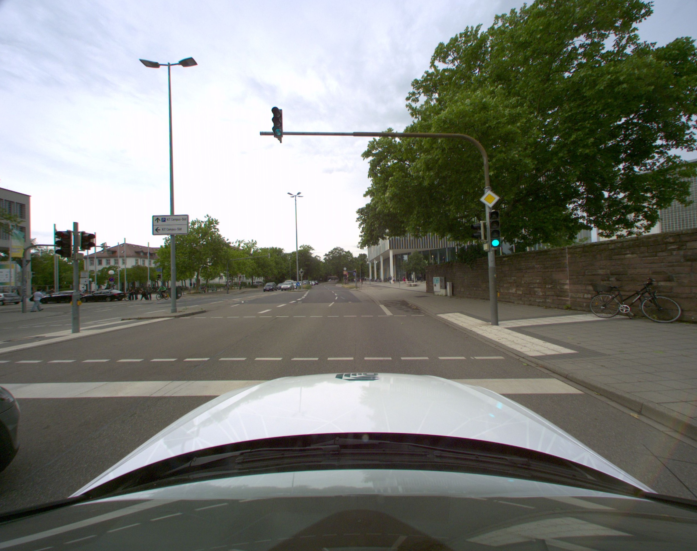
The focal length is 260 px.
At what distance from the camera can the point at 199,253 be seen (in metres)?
41.4

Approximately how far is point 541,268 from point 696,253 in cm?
441

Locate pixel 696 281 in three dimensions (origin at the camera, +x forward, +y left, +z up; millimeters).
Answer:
(6186, -8143, -187)

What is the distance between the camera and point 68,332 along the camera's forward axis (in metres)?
8.47

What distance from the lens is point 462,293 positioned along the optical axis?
16.8m

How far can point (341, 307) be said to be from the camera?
14.5 metres

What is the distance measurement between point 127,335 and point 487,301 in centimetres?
1466

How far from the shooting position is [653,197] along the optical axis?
1317 cm

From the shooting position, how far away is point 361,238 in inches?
726

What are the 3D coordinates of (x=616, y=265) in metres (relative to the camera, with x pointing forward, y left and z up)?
(7.84, -7.92, 0.25)

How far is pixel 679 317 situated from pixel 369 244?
45.7 ft

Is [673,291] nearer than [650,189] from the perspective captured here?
Yes

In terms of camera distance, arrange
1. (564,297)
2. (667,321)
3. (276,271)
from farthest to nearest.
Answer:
1. (276,271)
2. (564,297)
3. (667,321)

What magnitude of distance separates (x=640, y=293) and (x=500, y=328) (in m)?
3.96

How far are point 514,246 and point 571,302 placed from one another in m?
6.49

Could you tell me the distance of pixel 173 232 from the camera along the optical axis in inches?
495

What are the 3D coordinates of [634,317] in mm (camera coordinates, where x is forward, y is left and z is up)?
(7223, -7787, -1199)

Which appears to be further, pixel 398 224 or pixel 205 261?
pixel 205 261

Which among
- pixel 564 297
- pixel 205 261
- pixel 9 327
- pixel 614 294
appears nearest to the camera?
pixel 614 294

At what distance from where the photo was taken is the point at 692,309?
20.5 feet

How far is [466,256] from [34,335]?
1857 centimetres

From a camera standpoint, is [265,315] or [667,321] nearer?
[667,321]

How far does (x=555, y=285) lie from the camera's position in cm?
992
